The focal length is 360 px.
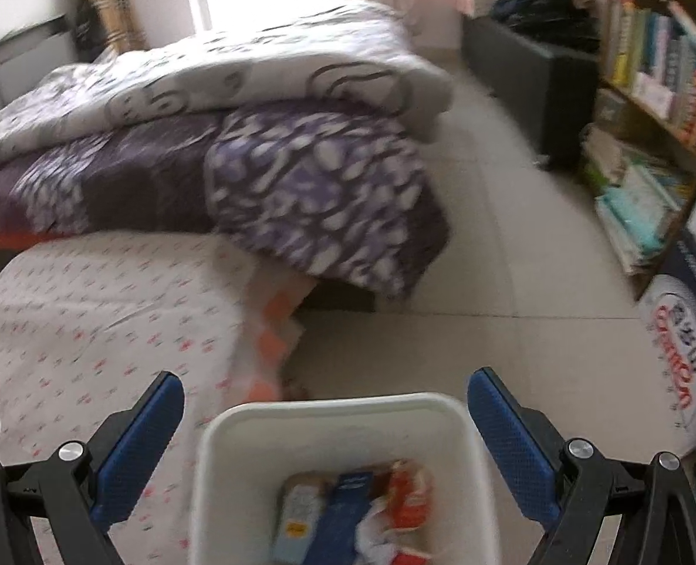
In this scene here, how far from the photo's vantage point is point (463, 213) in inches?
34.62

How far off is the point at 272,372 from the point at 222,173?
0.262 metres

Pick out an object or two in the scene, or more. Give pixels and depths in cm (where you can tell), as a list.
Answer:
- bookshelf (662,81)
- purple-and-white duvet (275,169): 42.8 cm
- bed (193,134): 48.3 cm
- pale tiled floor (510,269): 73.7 cm

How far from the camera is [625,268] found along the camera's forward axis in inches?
25.20

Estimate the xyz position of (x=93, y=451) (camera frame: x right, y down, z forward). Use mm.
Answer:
(-61, 42, 64)

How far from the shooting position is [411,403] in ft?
0.937

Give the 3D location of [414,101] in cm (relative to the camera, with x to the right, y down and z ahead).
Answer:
(10.1, -26.6, 48.4)

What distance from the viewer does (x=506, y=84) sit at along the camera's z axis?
3.790ft

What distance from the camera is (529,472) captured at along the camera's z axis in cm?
7.3

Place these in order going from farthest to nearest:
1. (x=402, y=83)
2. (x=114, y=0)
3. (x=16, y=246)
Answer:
(x=114, y=0), (x=16, y=246), (x=402, y=83)

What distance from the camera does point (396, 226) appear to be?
461 mm

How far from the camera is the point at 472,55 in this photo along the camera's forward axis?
162.5cm

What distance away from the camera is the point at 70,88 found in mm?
1246

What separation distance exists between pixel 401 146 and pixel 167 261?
0.344 m

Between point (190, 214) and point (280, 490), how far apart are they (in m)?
0.399

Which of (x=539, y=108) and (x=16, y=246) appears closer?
(x=16, y=246)

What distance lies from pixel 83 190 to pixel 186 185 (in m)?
0.229

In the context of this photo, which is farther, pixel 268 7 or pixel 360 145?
pixel 268 7
